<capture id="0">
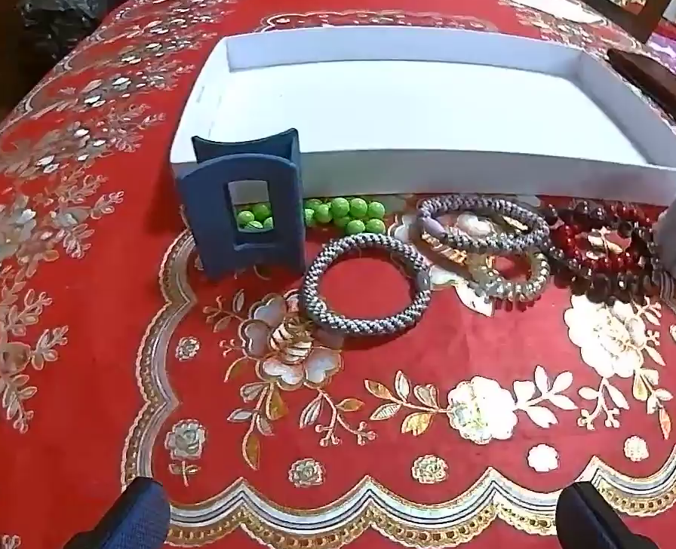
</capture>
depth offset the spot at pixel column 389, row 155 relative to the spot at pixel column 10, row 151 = -110 millimeters
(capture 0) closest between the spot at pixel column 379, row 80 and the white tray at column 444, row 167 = The white tray at column 444, row 167
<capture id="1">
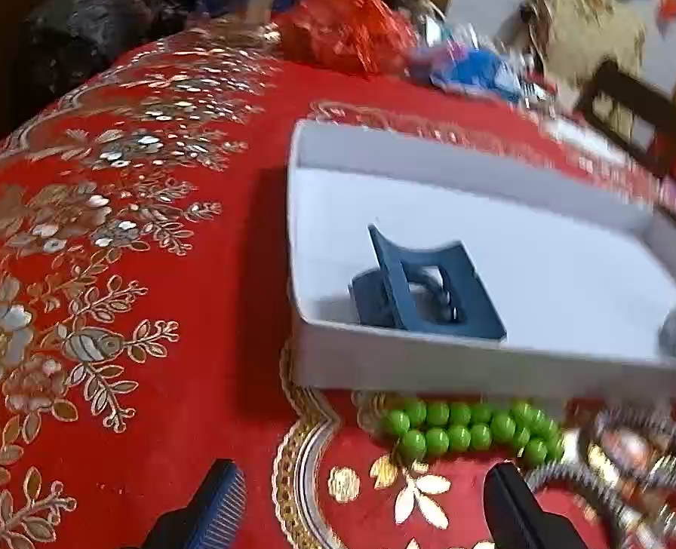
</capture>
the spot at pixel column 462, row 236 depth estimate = 289 millimeters
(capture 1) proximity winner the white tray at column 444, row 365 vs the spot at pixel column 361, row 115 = The white tray at column 444, row 365
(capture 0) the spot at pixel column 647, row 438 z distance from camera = 156 millimeters
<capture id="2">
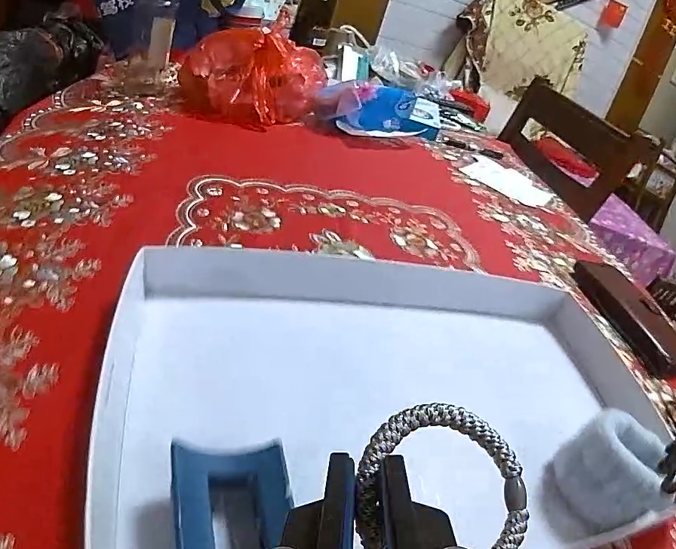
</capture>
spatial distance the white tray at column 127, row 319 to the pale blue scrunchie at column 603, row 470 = 270 millimeters
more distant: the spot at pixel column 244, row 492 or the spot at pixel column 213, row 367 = The spot at pixel column 213, row 367
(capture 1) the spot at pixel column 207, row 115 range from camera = 399 millimeters
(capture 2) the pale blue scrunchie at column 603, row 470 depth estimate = 202 millimeters
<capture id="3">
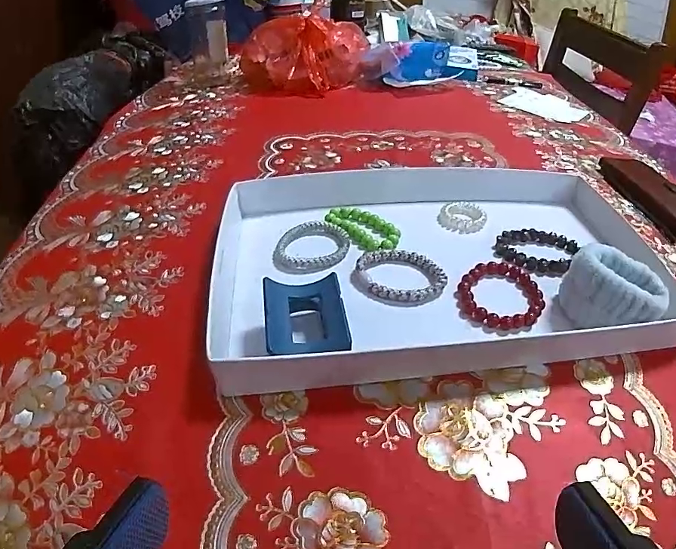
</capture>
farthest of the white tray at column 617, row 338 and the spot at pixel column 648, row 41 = The spot at pixel column 648, row 41
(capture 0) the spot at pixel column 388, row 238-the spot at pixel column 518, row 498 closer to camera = The spot at pixel column 518, row 498
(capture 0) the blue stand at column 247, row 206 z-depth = 253 millimeters
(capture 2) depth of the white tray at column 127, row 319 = 235 millimeters
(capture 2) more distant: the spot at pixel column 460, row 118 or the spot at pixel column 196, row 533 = The spot at pixel column 460, row 118
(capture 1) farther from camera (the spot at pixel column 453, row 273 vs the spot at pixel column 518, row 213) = The spot at pixel column 518, row 213
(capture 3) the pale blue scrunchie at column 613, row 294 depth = 267 millimeters
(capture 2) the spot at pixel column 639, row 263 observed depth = 1978 millimeters
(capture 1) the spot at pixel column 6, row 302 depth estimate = 178 millimeters
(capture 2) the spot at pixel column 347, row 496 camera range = 95 millimeters
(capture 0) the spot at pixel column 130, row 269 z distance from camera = 226 millimeters
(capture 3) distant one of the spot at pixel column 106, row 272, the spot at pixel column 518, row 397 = The spot at pixel column 106, row 272
